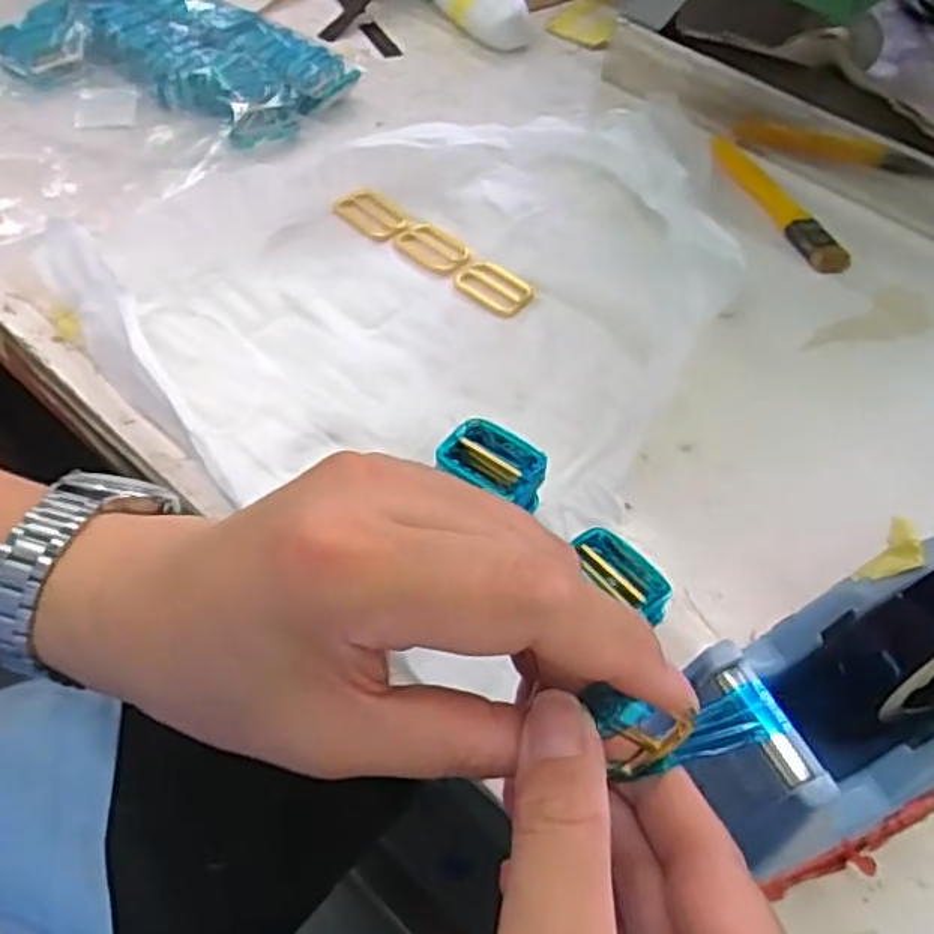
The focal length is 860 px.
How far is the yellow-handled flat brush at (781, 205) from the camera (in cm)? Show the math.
Opposite edges: (712, 138), (842, 272)
Physical size across the line of sight ≈ 12.9 cm
Size in pixels = sqrt((842 - 712)^2 + (272 - 138)^2) = 187 px
Depth = focal length * physical size / size in pixels = 860 * 12.9 / 187 = 59.3 cm
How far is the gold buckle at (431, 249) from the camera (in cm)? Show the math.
Opposite edges: (400, 230), (462, 266)
Physical size across the line of sight ≈ 4.4 cm
Size in pixels = sqrt((462 - 400)^2 + (266 - 230)^2) = 72 px
Depth = focal length * physical size / size in pixels = 860 * 4.4 / 72 = 52.6 cm
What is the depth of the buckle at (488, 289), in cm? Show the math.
Opposite edges: (460, 267), (524, 307)
Physical size across the line of sight ≈ 4.5 cm
Size in pixels = sqrt((524 - 460)^2 + (307 - 267)^2) = 75 px
Depth = focal length * physical size / size in pixels = 860 * 4.5 / 75 = 51.6 cm
